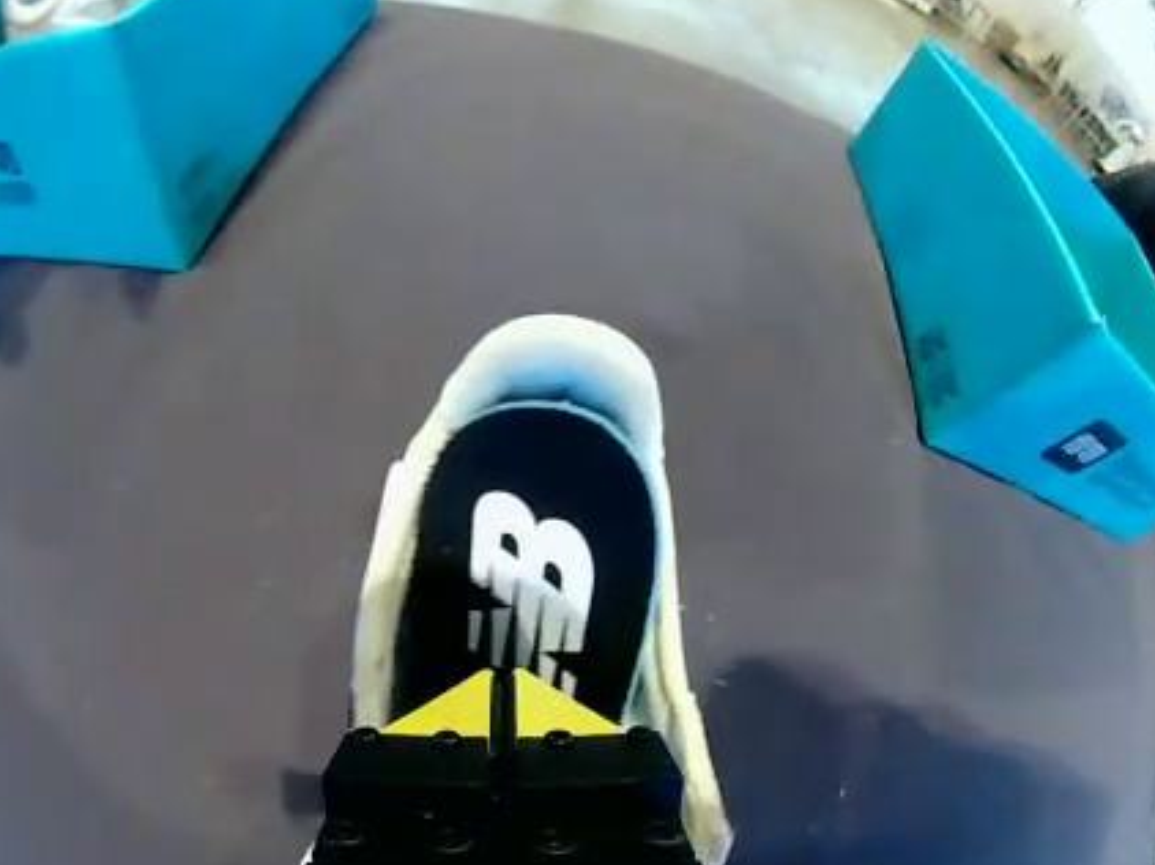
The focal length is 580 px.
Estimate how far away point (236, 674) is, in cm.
18.4
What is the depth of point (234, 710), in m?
0.179
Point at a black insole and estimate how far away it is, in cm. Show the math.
Position in the image: (537, 515)
Endpoints: (416, 556), (653, 579)
Size in the image = √((653 - 416)² + (579 - 556)²) = 238 px
Physical size ≈ 5.4 cm
Distance from the camera = focal length × physical size / size in the image = 580 × 5.4 / 238 = 13.2 cm
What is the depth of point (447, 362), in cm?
24.3
